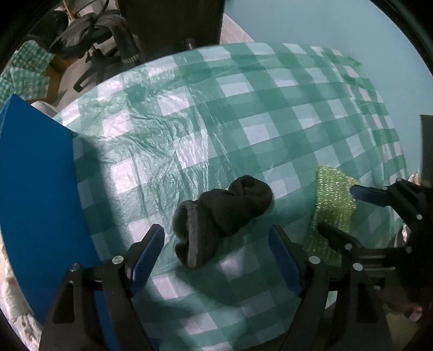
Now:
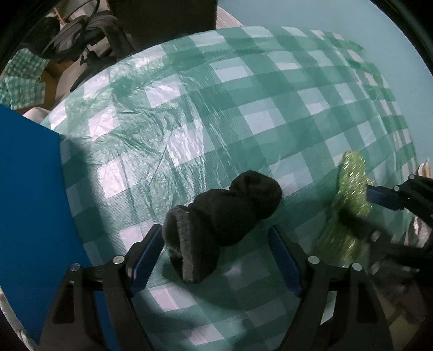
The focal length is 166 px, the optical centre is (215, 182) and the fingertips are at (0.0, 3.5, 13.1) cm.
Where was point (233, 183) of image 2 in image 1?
[231, 185]
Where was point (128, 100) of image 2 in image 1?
[141, 106]
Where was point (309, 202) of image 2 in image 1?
[296, 204]
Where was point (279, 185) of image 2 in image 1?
[270, 189]
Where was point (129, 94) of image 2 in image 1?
[142, 101]
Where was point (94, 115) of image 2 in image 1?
[108, 117]
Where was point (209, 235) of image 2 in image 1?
[212, 225]
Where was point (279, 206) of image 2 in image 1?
[269, 207]
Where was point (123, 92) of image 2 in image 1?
[137, 98]
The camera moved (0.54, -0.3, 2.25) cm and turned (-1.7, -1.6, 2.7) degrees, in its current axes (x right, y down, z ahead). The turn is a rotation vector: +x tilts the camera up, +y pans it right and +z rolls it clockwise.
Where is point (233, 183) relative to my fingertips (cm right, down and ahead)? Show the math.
In image 1: (231, 185)
Lens distortion: small
Without the rotation = (231, 185) rotated by (1.7, 1.6, -2.7) degrees = (236, 179)
Shift in y = 179 - 183 = -4 px, too small to triangulate
Estimated depth: about 12.1 cm
Right of the camera = (x - centre x) * depth / focal length = (233 - 215) * 12.1 / 166 = 1.3 cm
Down from the camera = (y - centre y) * depth / focal length = (183 - 182) * 12.1 / 166 = 0.1 cm
Offset = (right, down, depth) - fingertips = (1.3, 0.1, 12.1) - (0.0, 3.5, 13.1) = (1.3, -3.4, -1.0) cm
Between the fingers? no
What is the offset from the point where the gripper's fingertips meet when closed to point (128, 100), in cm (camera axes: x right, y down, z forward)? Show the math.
In image 1: (141, 106)
Lens distortion: too large to triangulate
Estimated depth: about 13.1 cm
Right of the camera: about -8.5 cm
Down from the camera: about -8.0 cm
Offset = (right, down, depth) - fingertips = (-8.5, -8.0, 13.1) - (0.0, 3.5, 13.1) = (-8.5, -11.5, 0.0) cm
Between the fingers? no
